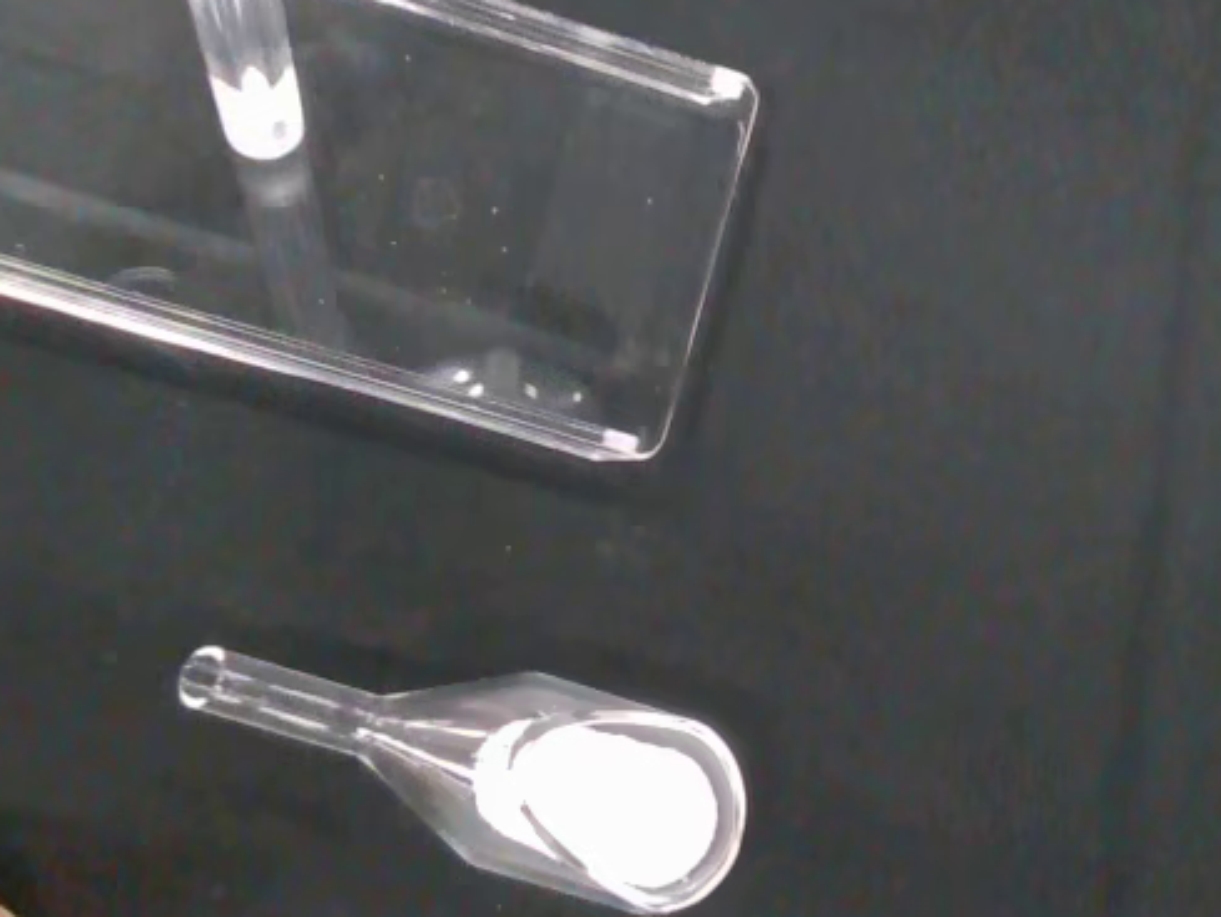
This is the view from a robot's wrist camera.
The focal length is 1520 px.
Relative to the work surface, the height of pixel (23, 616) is 0 cm.
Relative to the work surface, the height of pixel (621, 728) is 2 cm.
